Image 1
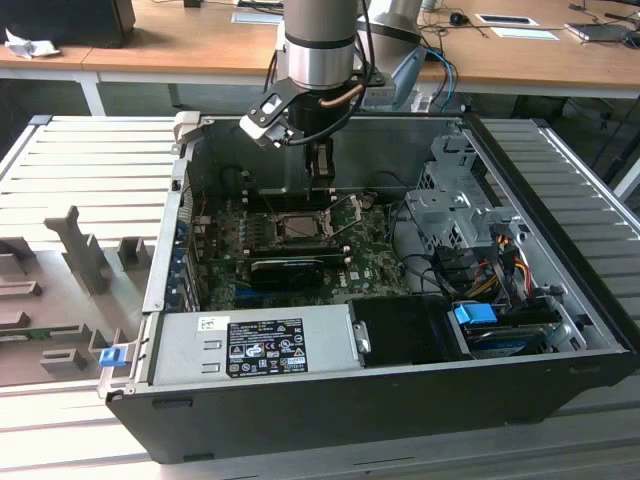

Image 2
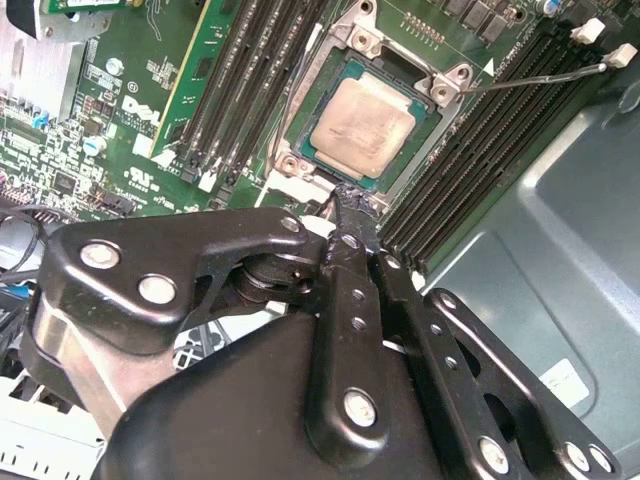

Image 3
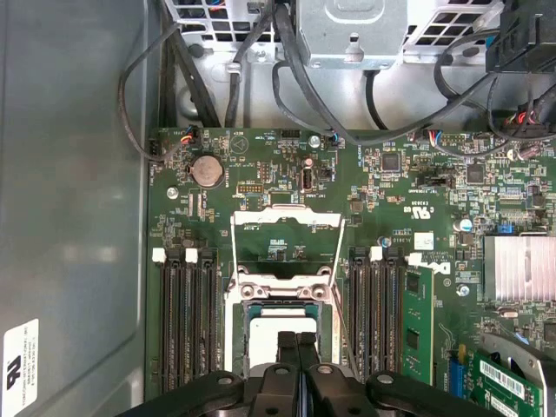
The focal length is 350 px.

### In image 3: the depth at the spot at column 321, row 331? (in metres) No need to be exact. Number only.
0.23

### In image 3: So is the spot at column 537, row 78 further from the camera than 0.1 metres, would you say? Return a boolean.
True

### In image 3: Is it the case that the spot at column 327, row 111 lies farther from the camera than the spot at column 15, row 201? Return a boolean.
True

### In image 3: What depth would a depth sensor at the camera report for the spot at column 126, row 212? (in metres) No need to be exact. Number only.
0.20

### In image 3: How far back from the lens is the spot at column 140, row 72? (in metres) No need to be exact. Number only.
0.21

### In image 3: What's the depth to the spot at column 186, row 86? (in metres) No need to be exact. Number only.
0.25

